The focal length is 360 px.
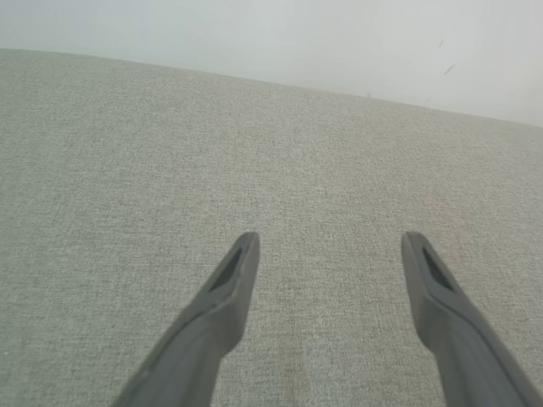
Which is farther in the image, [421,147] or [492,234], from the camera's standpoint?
[421,147]

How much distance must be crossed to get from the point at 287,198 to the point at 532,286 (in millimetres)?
177

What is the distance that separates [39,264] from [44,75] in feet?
0.690

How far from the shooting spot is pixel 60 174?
0.787 feet

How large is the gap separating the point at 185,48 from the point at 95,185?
344 mm

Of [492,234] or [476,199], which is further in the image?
[476,199]

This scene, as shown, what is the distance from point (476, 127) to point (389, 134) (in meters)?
0.138

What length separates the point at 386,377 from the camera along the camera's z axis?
0.563 feet

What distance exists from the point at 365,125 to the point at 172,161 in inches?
7.14

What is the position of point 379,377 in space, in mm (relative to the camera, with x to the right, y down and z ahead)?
(54, 87, 171)

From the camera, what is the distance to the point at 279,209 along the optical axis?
236 millimetres

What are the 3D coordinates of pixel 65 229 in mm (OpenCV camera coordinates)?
(-113, 14, 211)

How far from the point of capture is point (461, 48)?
0.506 m

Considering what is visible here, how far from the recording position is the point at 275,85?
386 millimetres

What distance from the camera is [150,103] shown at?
310 millimetres

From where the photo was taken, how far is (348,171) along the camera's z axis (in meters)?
0.273

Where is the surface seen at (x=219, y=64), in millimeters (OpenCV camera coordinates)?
(-74, -201, 528)

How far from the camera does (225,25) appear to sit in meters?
0.492

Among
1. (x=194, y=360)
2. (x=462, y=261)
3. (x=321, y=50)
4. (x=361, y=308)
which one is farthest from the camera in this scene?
(x=321, y=50)

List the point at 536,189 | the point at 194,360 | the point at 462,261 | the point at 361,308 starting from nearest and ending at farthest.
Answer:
the point at 194,360, the point at 361,308, the point at 462,261, the point at 536,189

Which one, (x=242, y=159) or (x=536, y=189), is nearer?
(x=242, y=159)

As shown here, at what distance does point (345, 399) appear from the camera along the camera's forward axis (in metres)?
0.164
